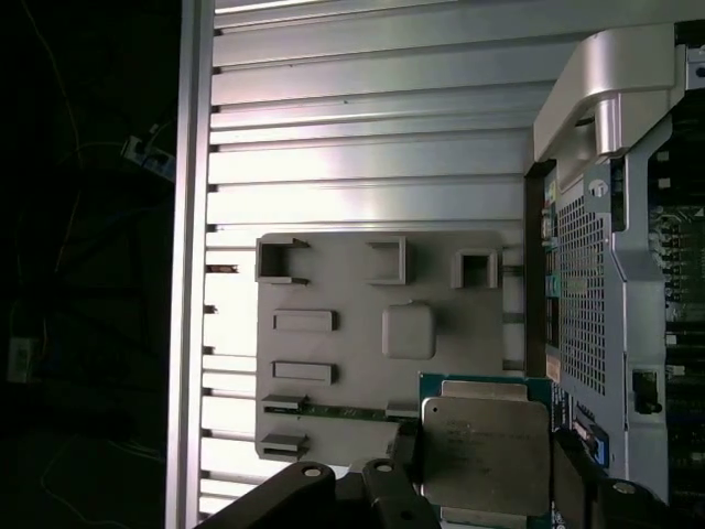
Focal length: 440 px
Depth estimate for the cpu @ [485, 442], please.
(1) 1.5 inches
(2) 5.8 inches
(3) 2.9 inches
2
Depth of the point at [337, 401] from the viewer?
(1) 25.9 inches
(2) 14.6 inches
2
Find the distance between the point at [596, 185] and the camera.
(1) 8.4 inches
(2) 4.1 inches
1
Which has the larger depth value, the point at [153, 75] or the point at [565, 179]?
(1) the point at [153, 75]
(2) the point at [565, 179]
1
How much further from the camera does the point at [99, 365] appear to be than the point at [237, 488]?
(1) 36.1 inches
(2) 151.5 inches
(3) 74.0 inches
1
